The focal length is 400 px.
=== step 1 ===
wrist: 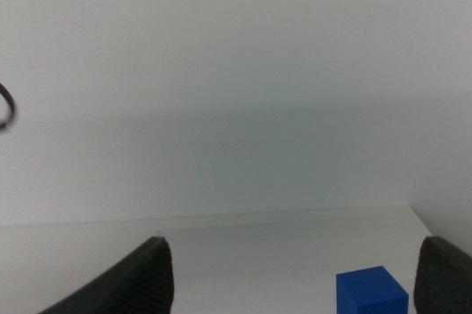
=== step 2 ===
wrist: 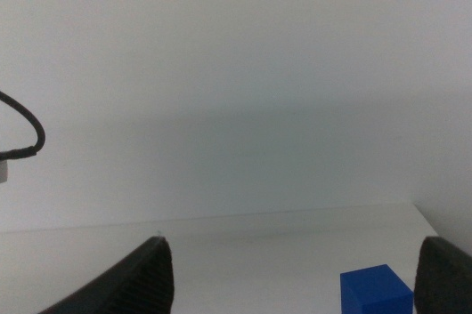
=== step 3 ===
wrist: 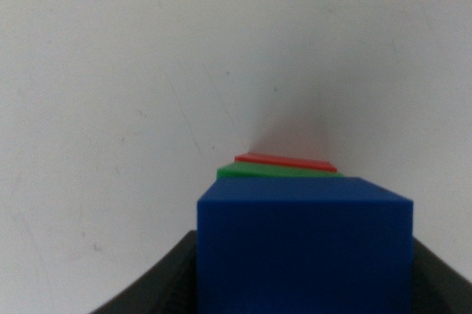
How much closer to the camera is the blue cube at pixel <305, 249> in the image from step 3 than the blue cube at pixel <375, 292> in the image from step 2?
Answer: 242 millimeters
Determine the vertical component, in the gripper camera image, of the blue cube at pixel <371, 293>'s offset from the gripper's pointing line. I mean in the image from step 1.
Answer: 156 millimeters down
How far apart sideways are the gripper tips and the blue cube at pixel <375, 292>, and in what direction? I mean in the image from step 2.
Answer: 80 millimeters right
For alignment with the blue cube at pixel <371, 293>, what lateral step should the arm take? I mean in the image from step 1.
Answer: 76 millimeters right
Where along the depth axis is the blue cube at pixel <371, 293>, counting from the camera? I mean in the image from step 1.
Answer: 344 millimeters
